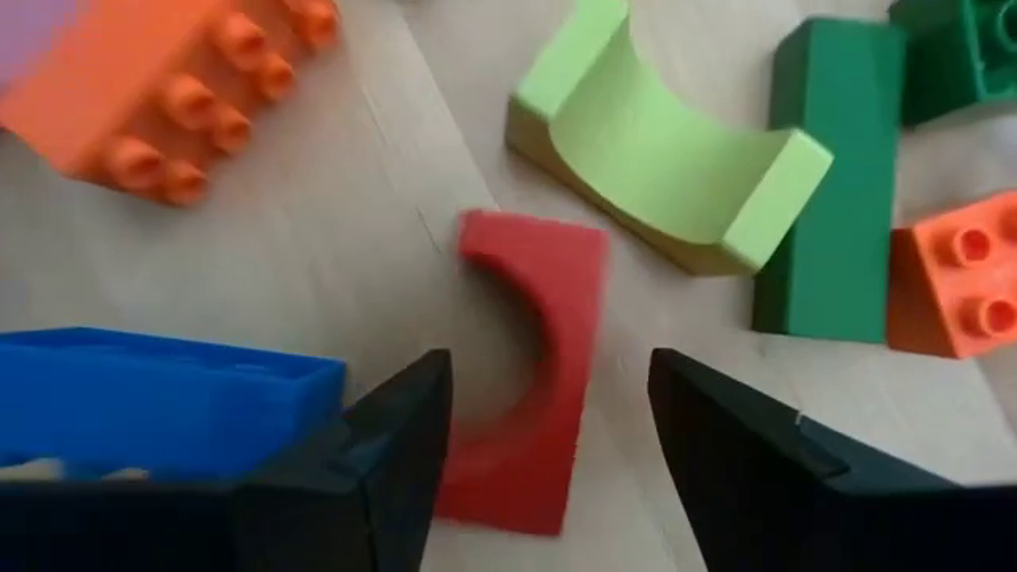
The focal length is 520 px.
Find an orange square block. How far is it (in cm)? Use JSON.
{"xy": [951, 304], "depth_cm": 11.4}
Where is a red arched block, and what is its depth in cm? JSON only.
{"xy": [506, 479], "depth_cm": 10.1}
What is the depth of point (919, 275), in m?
0.116
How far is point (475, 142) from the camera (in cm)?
13.0
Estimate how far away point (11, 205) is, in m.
0.125
